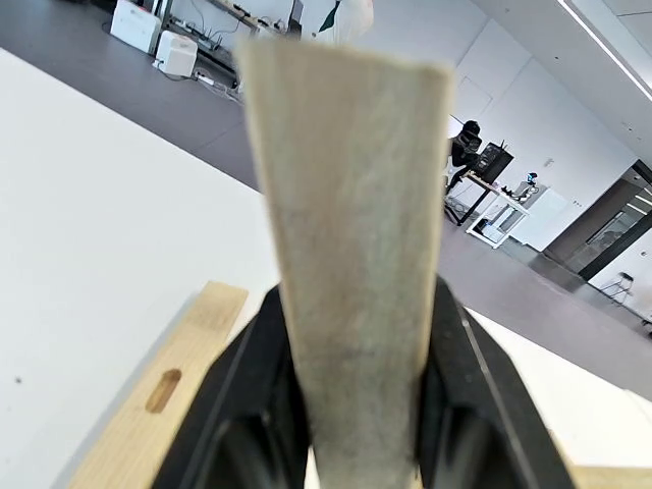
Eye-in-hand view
- distance from camera to the spot at pixel (x=405, y=382) (cm): 6
- the leg at (x=351, y=256) distance to camera (cm): 5
- the spot at pixel (x=347, y=415) depth estimate (cm): 6
- the spot at pixel (x=412, y=320) depth (from camera) (cm): 5
- the spot at pixel (x=307, y=416) depth (from camera) (cm): 6
- viewer distance to the spot at pixel (x=442, y=144) (cm): 5
- the spot at pixel (x=389, y=257) z distance from camera (cm): 5
- spatial distance the spot at pixel (x=442, y=144) to the spot at pixel (x=389, y=257) (cm): 2
